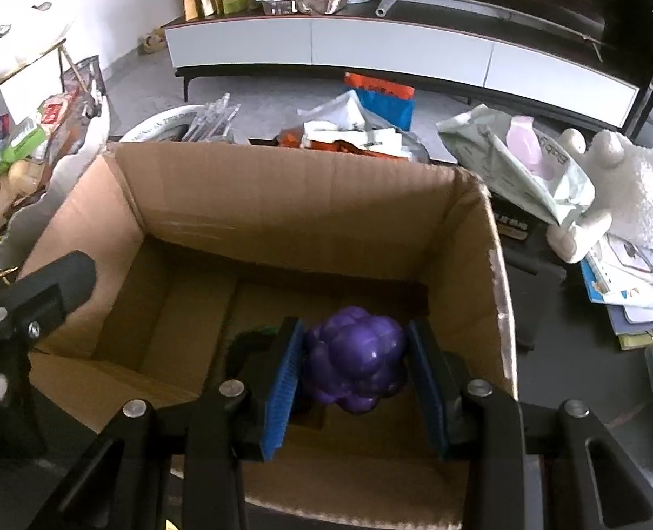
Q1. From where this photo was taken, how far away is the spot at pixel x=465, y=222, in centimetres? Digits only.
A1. 14.9

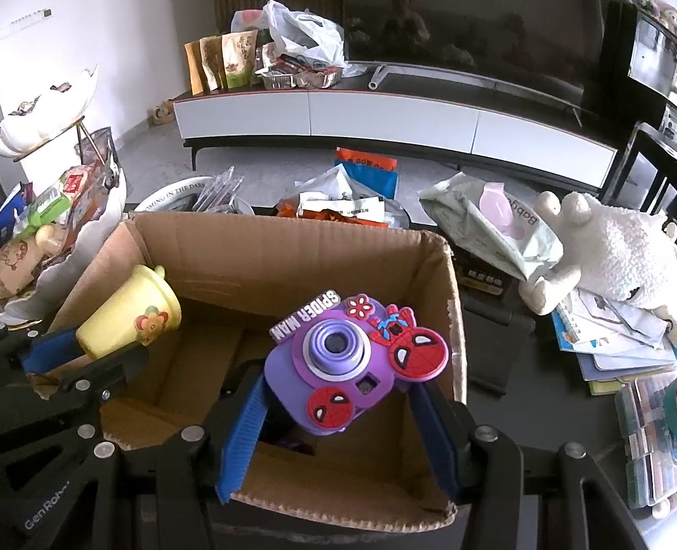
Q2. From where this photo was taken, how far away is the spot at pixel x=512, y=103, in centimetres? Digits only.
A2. 103.2

